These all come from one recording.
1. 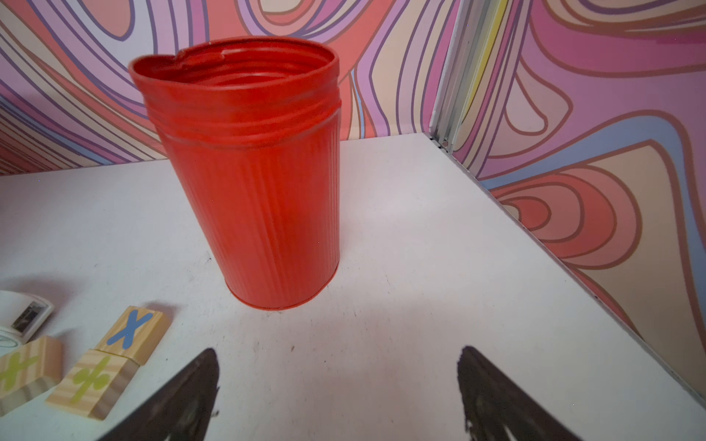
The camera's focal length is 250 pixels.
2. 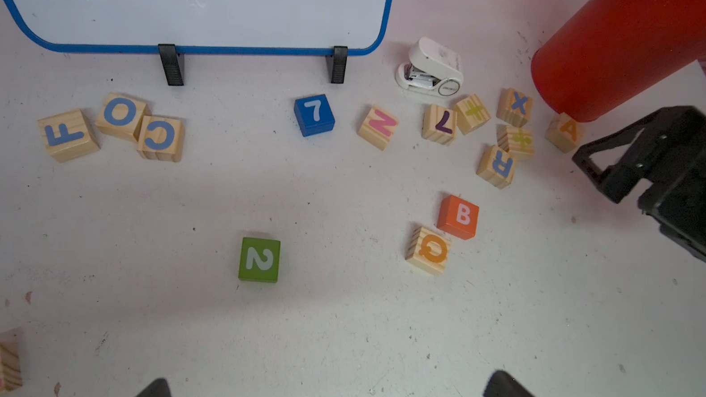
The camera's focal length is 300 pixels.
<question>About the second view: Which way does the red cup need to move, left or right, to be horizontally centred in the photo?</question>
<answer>left</answer>
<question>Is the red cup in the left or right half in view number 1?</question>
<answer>left</answer>
